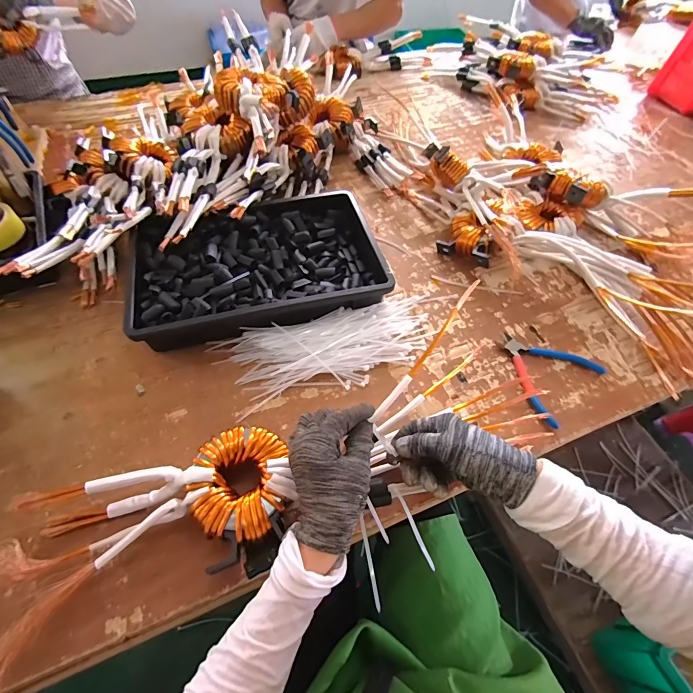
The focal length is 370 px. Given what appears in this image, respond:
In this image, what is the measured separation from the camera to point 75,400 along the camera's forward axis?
47.5 centimetres

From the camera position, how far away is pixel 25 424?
1.492ft

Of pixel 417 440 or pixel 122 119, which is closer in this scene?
pixel 417 440

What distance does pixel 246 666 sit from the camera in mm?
282

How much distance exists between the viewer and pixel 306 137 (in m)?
0.70

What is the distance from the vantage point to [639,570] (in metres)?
0.31

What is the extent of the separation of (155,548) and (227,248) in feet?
1.38

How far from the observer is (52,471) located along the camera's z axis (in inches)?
17.06

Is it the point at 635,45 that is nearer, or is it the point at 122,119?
the point at 122,119

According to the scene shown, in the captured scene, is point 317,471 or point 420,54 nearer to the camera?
point 317,471

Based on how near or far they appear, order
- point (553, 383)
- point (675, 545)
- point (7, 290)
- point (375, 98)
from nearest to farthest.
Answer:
point (675, 545), point (553, 383), point (7, 290), point (375, 98)

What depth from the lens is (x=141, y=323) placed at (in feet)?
1.59

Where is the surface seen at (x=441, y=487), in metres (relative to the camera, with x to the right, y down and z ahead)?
(0.097, 0.145, 0.375)

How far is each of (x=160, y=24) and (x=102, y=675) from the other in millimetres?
2921

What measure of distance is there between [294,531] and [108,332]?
1.387 ft

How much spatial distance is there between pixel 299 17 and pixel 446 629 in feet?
5.24

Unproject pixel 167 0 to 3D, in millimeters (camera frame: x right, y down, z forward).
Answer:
(-958, -1847, 1957)

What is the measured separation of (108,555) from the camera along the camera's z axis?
1.187 feet

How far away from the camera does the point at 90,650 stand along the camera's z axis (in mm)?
335

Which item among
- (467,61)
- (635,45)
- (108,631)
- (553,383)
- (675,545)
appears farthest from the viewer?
(635,45)

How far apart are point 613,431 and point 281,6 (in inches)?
66.23

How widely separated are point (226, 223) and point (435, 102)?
0.74 meters

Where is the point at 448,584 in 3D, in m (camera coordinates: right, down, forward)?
(0.131, 0.306, 0.472)
